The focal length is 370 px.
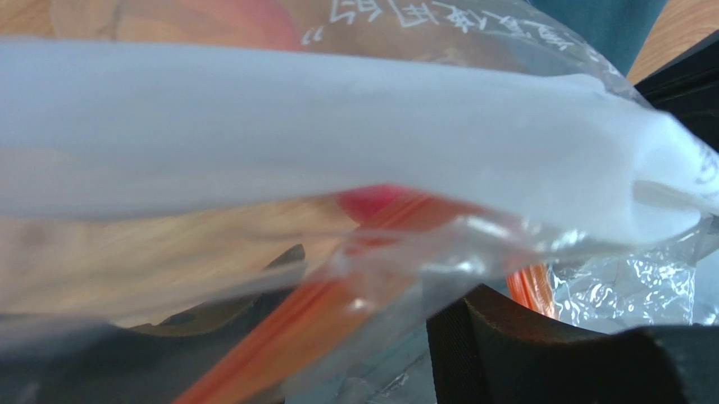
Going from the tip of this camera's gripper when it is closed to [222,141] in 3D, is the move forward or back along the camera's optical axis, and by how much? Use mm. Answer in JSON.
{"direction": "forward", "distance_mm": 25}

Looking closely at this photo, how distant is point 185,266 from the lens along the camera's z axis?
0.663ft

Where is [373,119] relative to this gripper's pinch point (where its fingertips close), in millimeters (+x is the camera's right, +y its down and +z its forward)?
(5, -57, 13)

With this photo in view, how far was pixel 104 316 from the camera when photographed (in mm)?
187

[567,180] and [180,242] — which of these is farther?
[180,242]

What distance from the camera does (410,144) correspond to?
16.0 cm

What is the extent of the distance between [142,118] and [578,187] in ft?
0.645

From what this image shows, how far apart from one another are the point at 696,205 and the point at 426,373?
0.753 ft

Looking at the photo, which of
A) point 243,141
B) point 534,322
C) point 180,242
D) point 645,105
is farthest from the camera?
point 180,242

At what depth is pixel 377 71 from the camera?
0.165m

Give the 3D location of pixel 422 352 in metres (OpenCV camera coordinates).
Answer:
(0.048, 0.122, 0.302)

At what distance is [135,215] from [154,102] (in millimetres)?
58

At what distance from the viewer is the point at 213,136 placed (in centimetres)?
17.3

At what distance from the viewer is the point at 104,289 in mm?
185

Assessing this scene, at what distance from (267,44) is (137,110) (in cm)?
7.0

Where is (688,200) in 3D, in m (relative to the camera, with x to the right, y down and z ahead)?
(0.133, -0.002, 0.147)

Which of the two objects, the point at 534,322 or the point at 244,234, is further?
the point at 244,234

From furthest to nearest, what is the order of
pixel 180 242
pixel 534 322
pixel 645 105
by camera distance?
pixel 180 242 → pixel 645 105 → pixel 534 322

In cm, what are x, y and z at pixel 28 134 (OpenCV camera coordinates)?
(-14.7, -3.1, 15.8)

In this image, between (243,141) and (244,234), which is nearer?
(243,141)

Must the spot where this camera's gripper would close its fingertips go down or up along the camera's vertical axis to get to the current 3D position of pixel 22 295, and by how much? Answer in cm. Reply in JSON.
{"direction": "down", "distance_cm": 2.3}

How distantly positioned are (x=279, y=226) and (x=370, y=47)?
0.113m

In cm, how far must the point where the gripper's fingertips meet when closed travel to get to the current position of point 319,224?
8.4

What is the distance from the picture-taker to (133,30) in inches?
6.68

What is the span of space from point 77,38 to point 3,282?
116 millimetres

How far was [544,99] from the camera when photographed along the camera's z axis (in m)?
0.157

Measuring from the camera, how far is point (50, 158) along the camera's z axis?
16.3cm
